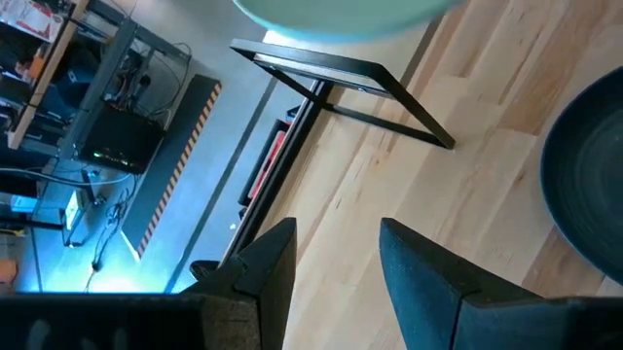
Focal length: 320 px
**Question:** Quick one: depth of the surface at column 554, row 168? Answer in metres.
**Answer:** ~0.27 meters

**Question:** Quick one: depth of the surface at column 221, row 52? Answer in metres.
**Answer:** ~2.58 meters

**Question:** Quick one: depth of the surface at column 246, row 120? Answer in metres.
**Answer:** ~2.11 meters

**Question:** Quick one: depth of the surface at column 37, row 281? Answer in metres.
**Answer:** ~3.71 meters

**Question:** Quick one: depth of the surface at column 195, row 184? Answer in metres.
**Answer:** ~2.27 meters

